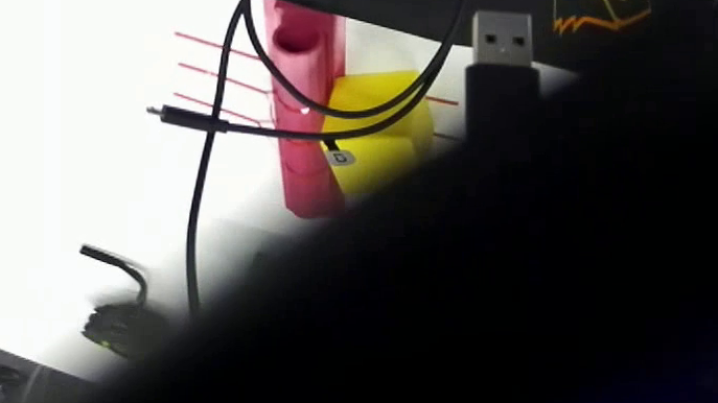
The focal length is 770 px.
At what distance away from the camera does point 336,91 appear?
1.391ft

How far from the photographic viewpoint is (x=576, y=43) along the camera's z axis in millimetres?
377

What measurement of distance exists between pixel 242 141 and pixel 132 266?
256 mm

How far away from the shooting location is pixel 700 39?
36.3cm

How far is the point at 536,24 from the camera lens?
371mm

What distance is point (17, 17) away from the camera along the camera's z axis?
0.441m

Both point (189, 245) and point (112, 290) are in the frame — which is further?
point (112, 290)

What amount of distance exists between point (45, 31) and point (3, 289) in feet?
1.498

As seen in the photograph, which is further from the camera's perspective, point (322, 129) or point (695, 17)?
point (322, 129)

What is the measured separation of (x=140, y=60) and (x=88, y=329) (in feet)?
1.427

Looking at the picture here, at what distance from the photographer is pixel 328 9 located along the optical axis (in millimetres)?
386

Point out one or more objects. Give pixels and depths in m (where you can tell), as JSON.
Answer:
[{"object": "pink tube", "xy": [309, 180], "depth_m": 0.481}, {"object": "thin black USB cable", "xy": [421, 86]}, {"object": "silvery rectangular plug", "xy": [502, 41]}, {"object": "slim dark connector", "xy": [189, 118], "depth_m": 0.487}, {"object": "yellow block", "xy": [383, 159], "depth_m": 0.437}]

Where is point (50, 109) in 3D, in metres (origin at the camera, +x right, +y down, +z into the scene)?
(-0.209, -0.063, 0.513)

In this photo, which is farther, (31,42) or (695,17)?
(31,42)

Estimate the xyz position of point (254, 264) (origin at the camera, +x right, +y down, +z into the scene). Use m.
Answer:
(-0.088, 0.053, 0.645)

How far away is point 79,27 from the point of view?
0.437m

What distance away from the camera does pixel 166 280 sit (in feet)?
2.341

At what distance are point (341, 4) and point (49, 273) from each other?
50.7 cm
